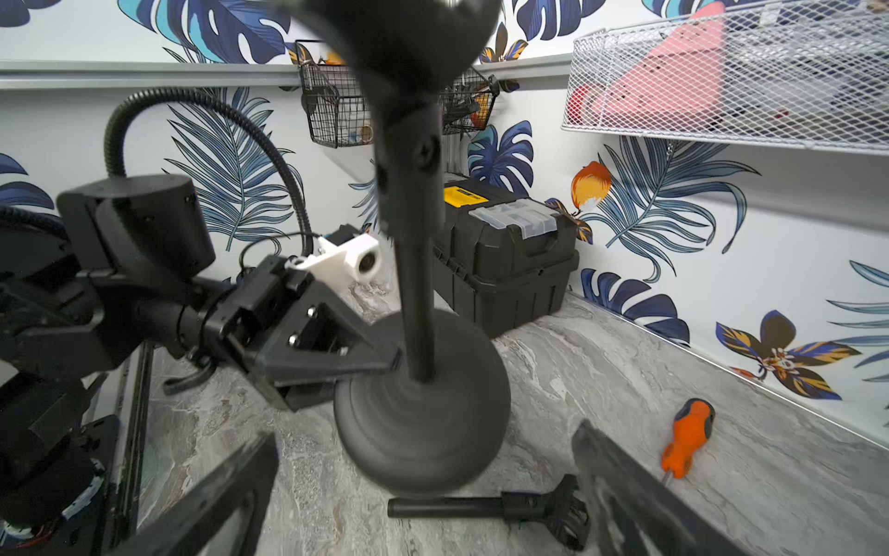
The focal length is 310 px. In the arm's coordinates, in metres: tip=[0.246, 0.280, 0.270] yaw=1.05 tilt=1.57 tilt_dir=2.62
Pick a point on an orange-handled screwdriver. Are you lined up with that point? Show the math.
Orange-handled screwdriver: at (692, 421)
Spot straight below the gripper: below the image
Gap right in the image ≈ 0.299 m
Gap up in the image ≈ 0.191 m
Image right, in the arm's axes = (cos(yaw), sin(yaw)) = (cos(1.05), sin(1.05)) = (0.498, 0.867)
Image up, in the arm's axes = (-sin(yaw), cos(yaw)) = (-0.867, 0.498)
Move = gap right × image right + gap up × image up = 0.299 × (0.498, 0.867) + 0.191 × (-0.867, 0.498) = (-0.017, 0.354) m
New position = tip + move = (0.246, 0.280) + (-0.017, 0.354) = (0.229, 0.634) m
Distance to move = √((-0.017)² + 0.354²) = 0.354 m
Lined up (within 0.02 m)? 0.354 ≥ 0.02, so no
